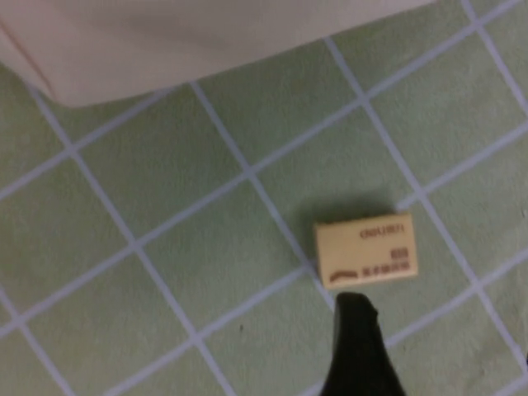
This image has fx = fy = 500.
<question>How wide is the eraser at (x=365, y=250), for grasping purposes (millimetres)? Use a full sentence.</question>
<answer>Side to side, the width of the eraser at (x=365, y=250) is about 24 mm.</answer>
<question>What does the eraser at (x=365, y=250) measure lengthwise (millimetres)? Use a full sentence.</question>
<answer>The object referred to as the eraser at (x=365, y=250) is roughly 37 mm long.</answer>
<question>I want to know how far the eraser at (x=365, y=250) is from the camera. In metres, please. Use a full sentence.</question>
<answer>In camera coordinates, the eraser at (x=365, y=250) has a depth of 0.187 m.</answer>
